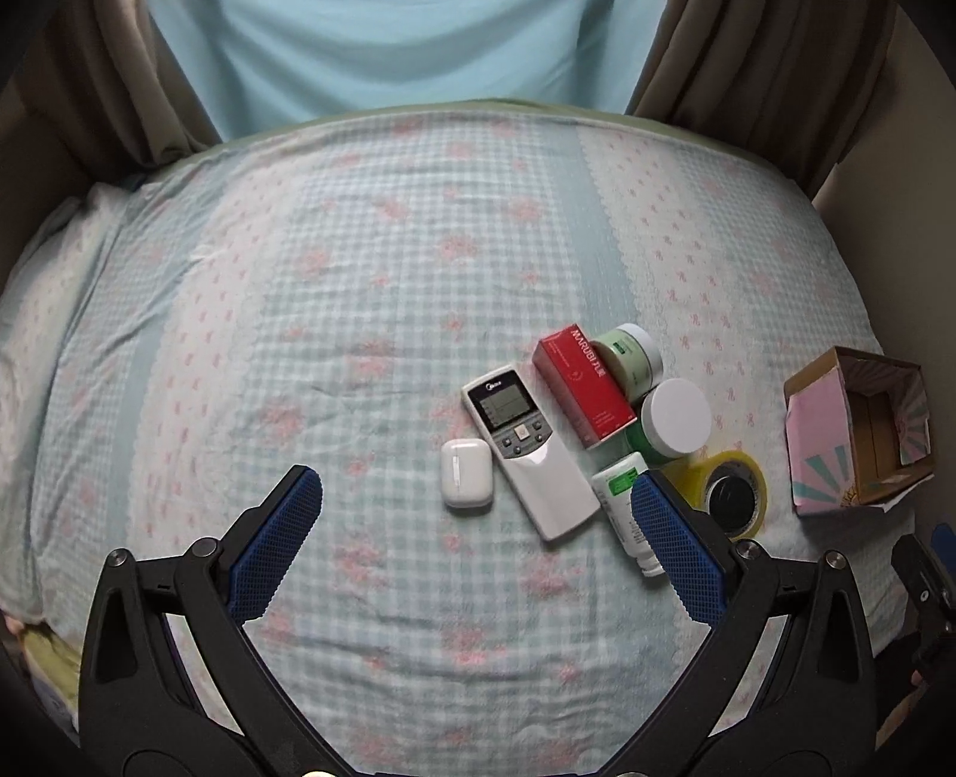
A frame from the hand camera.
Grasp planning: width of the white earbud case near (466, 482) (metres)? 0.046m.
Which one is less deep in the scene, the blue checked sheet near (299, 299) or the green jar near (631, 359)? The green jar.
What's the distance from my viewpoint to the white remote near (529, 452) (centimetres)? 31.3cm.
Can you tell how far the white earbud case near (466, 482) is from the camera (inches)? 11.9in.
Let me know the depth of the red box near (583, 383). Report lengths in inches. 12.3in.
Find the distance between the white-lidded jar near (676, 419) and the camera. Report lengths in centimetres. 28.4cm.
